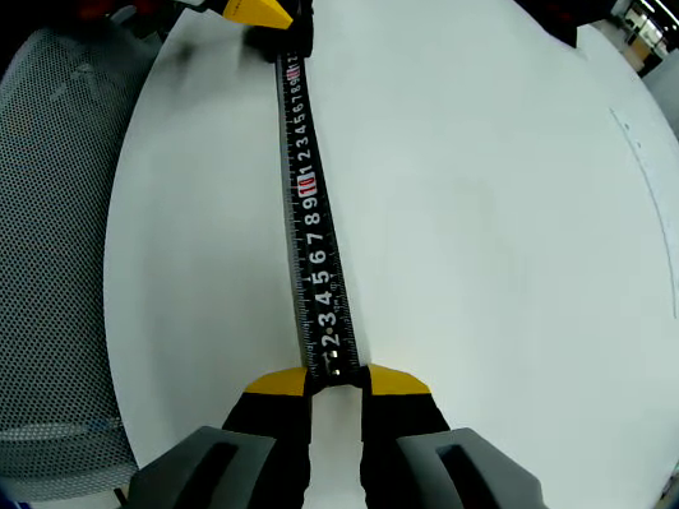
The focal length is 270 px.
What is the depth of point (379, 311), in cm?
13.1
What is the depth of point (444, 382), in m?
0.120
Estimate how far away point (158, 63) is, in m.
0.195
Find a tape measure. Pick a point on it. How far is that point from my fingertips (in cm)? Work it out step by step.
Where the fingertips would meet: pixel (344, 356), depth ≈ 12.5 cm
Tape measure: pixel (322, 302), depth ≈ 11.5 cm
Forward = object depth - fingertip depth = 11.5 - 12.5 = -1.0 cm
Right of the fingertips ≈ -1.0 cm
Down from the fingertips ≈ -3.1 cm
Straight-line distance = √(forward² + right² + down²) = √((-1.0)² + (-1.0)² + (-3.1)²) = 3.4 cm
